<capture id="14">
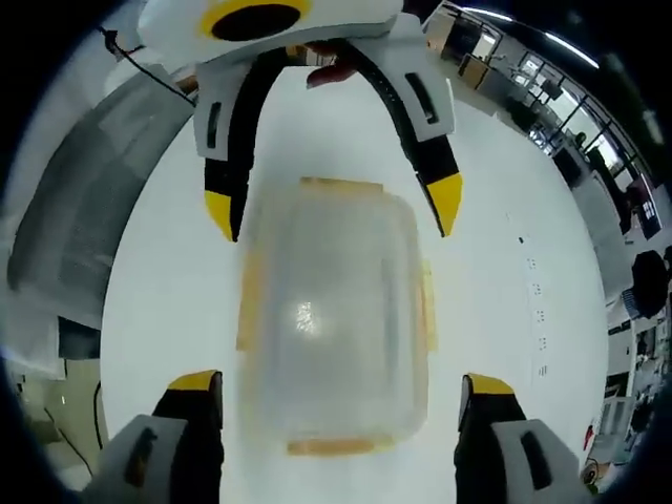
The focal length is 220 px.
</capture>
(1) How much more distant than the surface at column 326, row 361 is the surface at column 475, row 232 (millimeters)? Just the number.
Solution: 71
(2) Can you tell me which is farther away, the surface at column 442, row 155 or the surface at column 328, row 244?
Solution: surface at column 328, row 244
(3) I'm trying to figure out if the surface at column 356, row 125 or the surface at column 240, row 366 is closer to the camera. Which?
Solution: surface at column 240, row 366
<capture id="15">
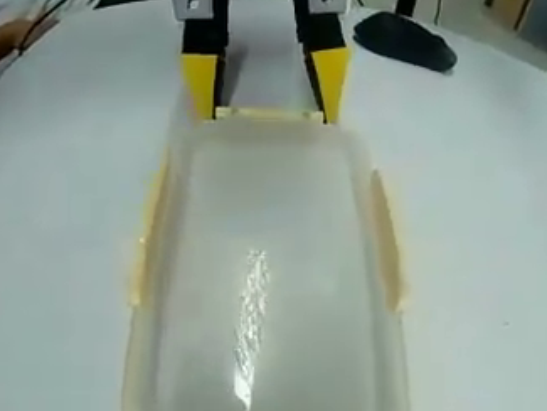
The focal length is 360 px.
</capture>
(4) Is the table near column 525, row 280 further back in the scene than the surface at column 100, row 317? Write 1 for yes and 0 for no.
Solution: 1
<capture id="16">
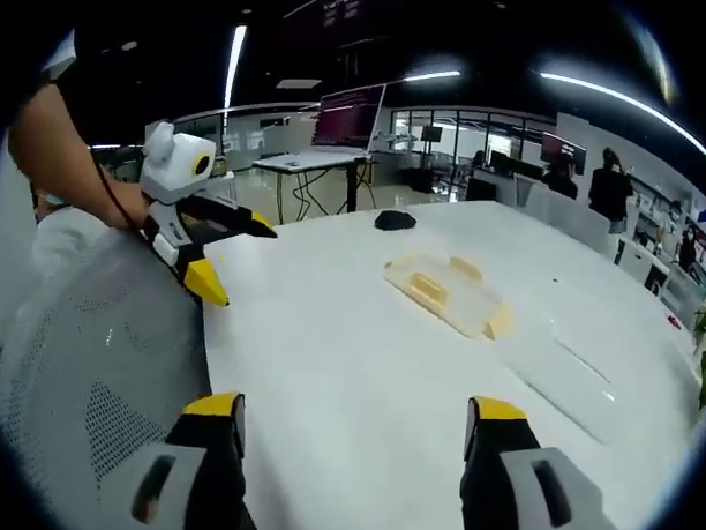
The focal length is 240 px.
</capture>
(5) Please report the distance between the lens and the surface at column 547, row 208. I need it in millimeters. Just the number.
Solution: 823
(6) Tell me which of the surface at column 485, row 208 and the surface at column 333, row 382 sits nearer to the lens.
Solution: surface at column 333, row 382
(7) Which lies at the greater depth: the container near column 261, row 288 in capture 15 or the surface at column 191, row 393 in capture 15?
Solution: container near column 261, row 288 in capture 15
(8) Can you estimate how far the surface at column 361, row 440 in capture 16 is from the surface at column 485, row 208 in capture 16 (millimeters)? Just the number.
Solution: 940
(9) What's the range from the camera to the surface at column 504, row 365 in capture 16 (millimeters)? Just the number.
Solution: 214
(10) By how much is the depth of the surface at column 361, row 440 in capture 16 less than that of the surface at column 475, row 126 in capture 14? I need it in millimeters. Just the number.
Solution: 227
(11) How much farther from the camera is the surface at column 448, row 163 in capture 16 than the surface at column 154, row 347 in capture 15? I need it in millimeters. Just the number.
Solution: 4545
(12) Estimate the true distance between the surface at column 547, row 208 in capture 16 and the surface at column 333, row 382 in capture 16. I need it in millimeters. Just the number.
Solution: 1155
